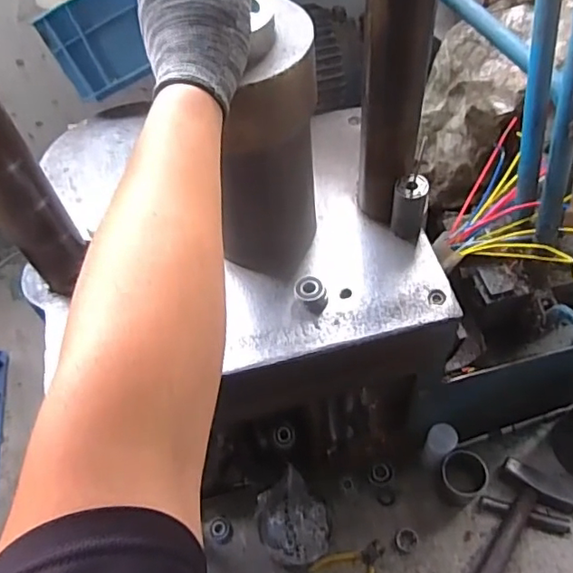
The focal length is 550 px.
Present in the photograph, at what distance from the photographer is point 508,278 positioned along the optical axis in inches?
28.62

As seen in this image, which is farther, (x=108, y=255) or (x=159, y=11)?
(x=159, y=11)

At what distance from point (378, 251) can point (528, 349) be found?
28.7 cm

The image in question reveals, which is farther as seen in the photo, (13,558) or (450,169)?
(450,169)

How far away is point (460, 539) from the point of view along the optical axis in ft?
2.863

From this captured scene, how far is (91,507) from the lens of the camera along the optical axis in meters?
0.234

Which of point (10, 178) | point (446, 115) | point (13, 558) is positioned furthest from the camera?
point (446, 115)

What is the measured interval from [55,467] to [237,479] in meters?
0.715

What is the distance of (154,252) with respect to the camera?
1.011 ft

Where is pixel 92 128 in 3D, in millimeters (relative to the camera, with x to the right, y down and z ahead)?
(-277, -227, 806)

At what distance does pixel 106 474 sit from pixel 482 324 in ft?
2.021

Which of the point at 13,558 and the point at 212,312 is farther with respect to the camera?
the point at 212,312

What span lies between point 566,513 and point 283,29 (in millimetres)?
843

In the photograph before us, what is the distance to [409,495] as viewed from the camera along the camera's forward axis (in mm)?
905

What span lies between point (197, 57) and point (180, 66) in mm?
14

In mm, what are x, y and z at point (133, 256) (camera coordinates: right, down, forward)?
(-83, -16, 304)

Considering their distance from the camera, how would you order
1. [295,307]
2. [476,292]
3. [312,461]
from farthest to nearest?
[312,461] > [476,292] > [295,307]

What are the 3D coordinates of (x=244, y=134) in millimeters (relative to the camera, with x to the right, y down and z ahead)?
(-37, -136, 497)

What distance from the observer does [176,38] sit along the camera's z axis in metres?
0.399

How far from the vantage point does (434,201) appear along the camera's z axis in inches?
32.35

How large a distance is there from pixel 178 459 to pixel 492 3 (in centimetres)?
92.1

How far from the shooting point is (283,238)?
0.617m

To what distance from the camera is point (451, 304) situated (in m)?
0.613
